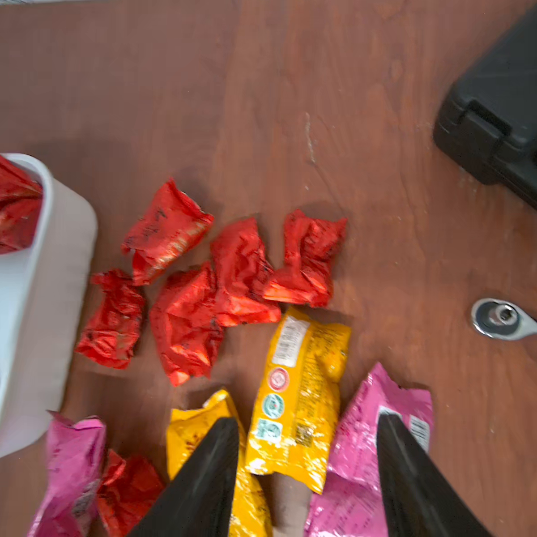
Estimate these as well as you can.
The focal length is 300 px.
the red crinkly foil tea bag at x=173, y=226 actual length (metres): 0.076
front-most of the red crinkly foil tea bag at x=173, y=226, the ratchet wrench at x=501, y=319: ratchet wrench
